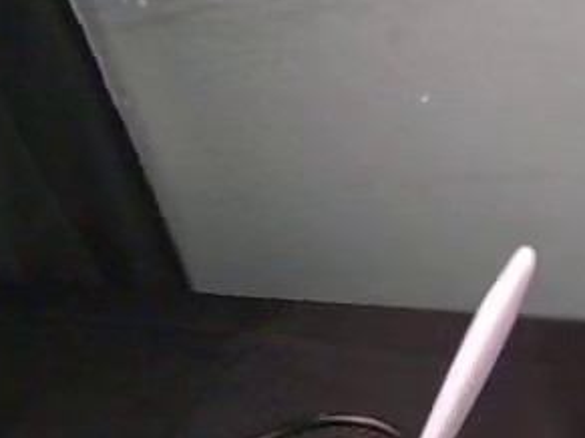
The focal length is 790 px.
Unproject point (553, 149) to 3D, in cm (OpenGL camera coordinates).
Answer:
(25.5, 6.8, -74.6)

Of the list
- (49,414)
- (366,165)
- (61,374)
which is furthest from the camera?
(366,165)

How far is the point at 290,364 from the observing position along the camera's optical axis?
51.3 cm

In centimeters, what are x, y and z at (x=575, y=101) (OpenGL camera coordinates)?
(26.5, 11.0, -70.8)

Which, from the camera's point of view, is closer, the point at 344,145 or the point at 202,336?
the point at 202,336

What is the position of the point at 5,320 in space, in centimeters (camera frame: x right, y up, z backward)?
(-23.3, -8.3, -70.6)

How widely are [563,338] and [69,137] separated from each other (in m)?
0.714

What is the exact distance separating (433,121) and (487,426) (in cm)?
44.6

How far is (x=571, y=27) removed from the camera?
676mm

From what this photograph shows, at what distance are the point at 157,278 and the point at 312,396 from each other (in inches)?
24.91

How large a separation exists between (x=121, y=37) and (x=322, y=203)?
30.9cm

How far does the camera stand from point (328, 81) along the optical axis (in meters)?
0.845

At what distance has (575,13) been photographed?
26.29 inches

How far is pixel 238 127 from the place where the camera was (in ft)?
3.103

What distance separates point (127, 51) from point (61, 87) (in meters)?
0.086

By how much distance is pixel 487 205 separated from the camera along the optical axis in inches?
32.21

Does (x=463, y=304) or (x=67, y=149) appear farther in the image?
(x=67, y=149)

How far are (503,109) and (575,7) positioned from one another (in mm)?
127

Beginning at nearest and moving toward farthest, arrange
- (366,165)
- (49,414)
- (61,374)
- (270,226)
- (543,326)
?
(543,326) < (49,414) < (61,374) < (366,165) < (270,226)

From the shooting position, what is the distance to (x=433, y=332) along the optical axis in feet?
1.613

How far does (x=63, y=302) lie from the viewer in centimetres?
70.3

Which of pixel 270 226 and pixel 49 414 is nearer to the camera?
pixel 49 414

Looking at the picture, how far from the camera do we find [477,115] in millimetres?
770
